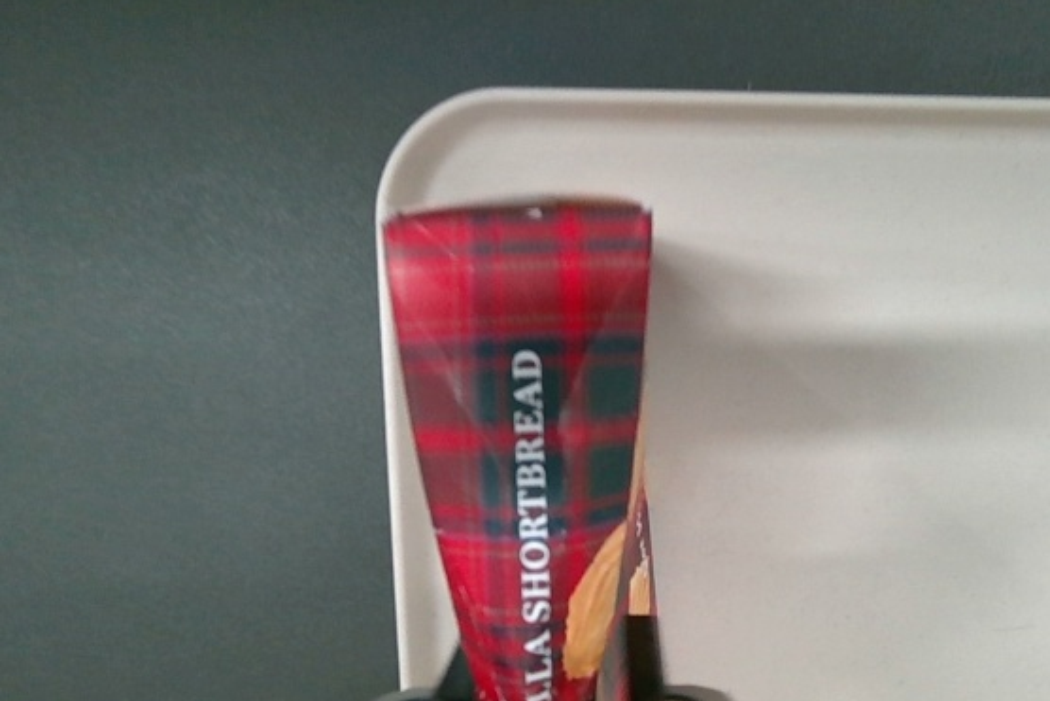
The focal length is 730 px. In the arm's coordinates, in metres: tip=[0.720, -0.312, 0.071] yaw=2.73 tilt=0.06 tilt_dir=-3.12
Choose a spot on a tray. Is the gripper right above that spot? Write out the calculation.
Tray: pixel (907, 426)
Spot straight below the gripper: (555, 648)
Error right in the picture ≈ 0.107 m
Error up in the picture ≈ 0.039 m
Picture right, in the arm's axes = (cos(yaw), sin(yaw)) = (cos(2.73), sin(2.73)) = (-0.916, 0.400)
Picture up, in the arm's axes = (-sin(yaw), cos(yaw)) = (-0.400, -0.916)
Move = error right · picture right + error up · picture up = 0.107 · (-0.916, 0.400) + 0.039 · (-0.400, -0.916) = (-0.114, 0.007) m
Target = tip + move = (0.720, -0.312) + (-0.114, 0.007) = (0.606, -0.305) m
Length of the move = √((-0.114)² + 0.007²) = 0.114 m
Lined up (within 0.02 m)? 0.114 ≥ 0.02, so no
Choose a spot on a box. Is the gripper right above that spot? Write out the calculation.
Box: pixel (520, 443)
Spot straight below the gripper: (555, 648)
Error right in the picture ≈ -0.003 m
Error up in the picture ≈ 0.057 m
Picture right, in the arm's axes = (cos(yaw), sin(yaw)) = (cos(2.73), sin(2.73)) = (-0.916, 0.400)
Picture up, in the arm's axes = (-sin(yaw), cos(yaw)) = (-0.400, -0.916)
Move = error right · picture right + error up · picture up = -0.003 · (-0.916, 0.400) + 0.057 · (-0.400, -0.916) = (-0.020, -0.053) m
Target = tip + move = (0.720, -0.312) + (-0.020, -0.053) = (0.700, -0.365) m
Length of the move = √((-0.020)² + (-0.053)²) = 0.057 m
Lined up (within 0.02 m)? 0.057 ≥ 0.02, so no
